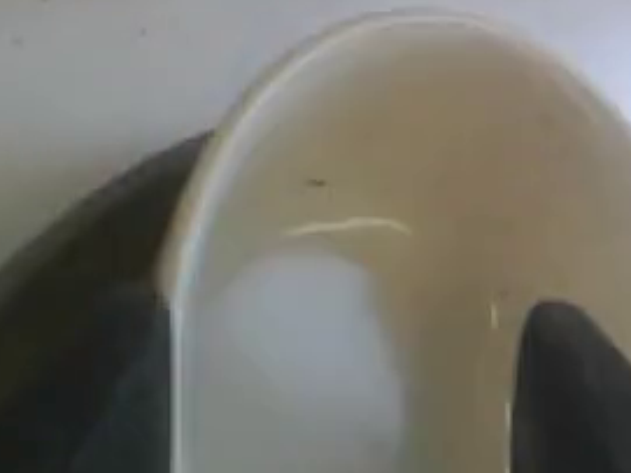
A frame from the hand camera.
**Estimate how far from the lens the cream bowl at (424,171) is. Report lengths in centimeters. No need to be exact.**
approx. 22 centimeters

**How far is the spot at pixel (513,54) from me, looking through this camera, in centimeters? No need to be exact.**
approx. 20 centimeters

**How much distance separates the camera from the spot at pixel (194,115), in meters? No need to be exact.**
approx. 0.22 meters

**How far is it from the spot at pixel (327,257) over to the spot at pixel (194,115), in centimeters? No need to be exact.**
approx. 4 centimeters

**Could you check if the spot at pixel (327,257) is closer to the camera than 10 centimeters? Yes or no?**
no

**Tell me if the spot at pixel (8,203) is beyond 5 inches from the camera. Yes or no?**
yes

